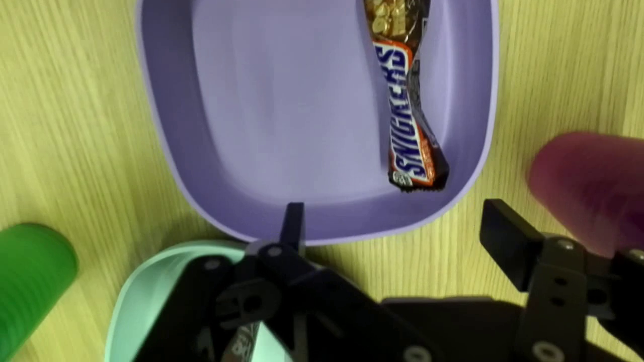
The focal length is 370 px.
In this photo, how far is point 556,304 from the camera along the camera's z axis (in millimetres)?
85

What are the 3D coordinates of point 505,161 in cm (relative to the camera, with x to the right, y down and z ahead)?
(12.1, -1.1, 24.6)

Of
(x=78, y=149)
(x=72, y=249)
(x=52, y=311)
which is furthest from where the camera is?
(x=52, y=311)

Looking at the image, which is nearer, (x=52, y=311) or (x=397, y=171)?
(x=397, y=171)

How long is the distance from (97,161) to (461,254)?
0.845ft

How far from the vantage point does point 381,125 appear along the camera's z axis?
233mm

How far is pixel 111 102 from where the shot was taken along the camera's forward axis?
22.4cm

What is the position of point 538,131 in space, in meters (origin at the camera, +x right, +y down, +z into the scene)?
(0.139, -0.029, 0.240)

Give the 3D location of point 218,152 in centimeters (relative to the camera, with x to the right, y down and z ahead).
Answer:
(-6.8, -1.6, 23.4)

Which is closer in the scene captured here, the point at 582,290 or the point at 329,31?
the point at 582,290

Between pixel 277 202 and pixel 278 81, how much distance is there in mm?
80

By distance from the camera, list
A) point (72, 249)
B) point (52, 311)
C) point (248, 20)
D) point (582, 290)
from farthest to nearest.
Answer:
point (52, 311), point (72, 249), point (248, 20), point (582, 290)

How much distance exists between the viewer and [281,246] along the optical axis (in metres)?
0.117

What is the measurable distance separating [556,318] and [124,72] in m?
0.238

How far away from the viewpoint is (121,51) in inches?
8.43

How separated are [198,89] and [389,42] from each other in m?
0.114

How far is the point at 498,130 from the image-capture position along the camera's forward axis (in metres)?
0.239

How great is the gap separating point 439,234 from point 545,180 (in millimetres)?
76

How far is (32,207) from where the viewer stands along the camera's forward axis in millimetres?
247

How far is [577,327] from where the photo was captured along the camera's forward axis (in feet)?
0.247

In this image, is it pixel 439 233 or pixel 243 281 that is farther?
pixel 439 233

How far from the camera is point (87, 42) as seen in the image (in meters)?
0.212

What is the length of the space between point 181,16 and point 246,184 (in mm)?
105
